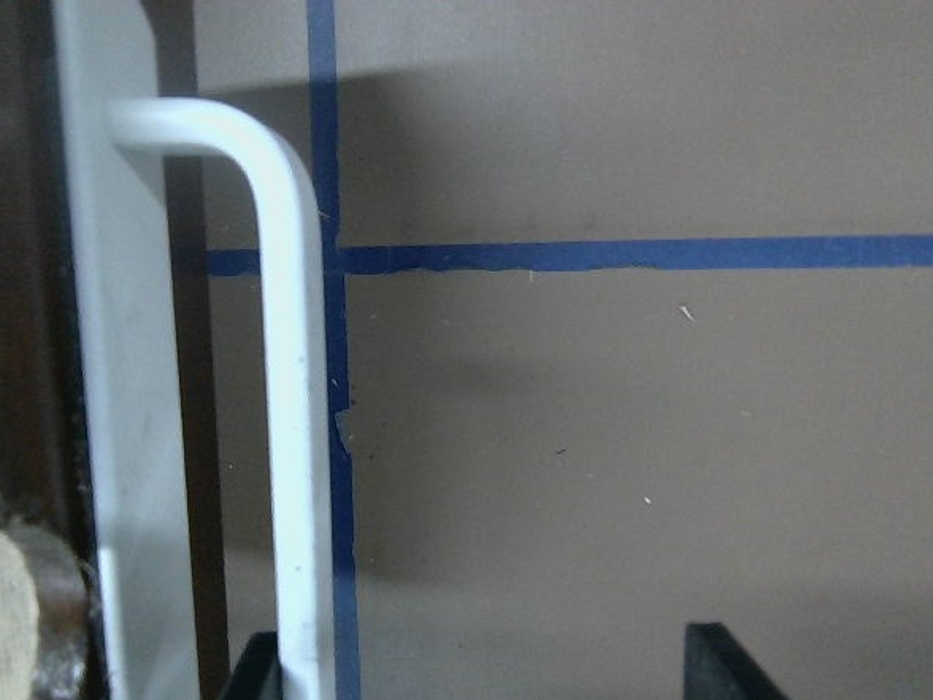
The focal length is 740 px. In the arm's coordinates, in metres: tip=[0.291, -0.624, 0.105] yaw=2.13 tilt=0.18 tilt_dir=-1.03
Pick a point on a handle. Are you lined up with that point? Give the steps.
Handle: pixel (159, 126)
Spot straight below the gripper: (521, 517)
Gap right in the picture ≈ -0.050 m
Gap up in the picture ≈ 0.105 m
Picture right, in the arm's axes = (cos(yaw), sin(yaw)) = (cos(2.13), sin(2.13)) = (-0.531, 0.848)
Picture up, in the arm's axes = (-sin(yaw), cos(yaw)) = (-0.848, -0.531)
Move = gap right * picture right + gap up * picture up = -0.050 * (-0.531, 0.848) + 0.105 * (-0.848, -0.531) = (-0.062, -0.098) m
Target = tip + move = (0.291, -0.624) + (-0.062, -0.098) = (0.229, -0.722) m
Distance to move = sqrt((-0.062)^2 + (-0.098)^2) = 0.116 m
Lined up (within 0.02 m)? 0.116 >= 0.02, so no
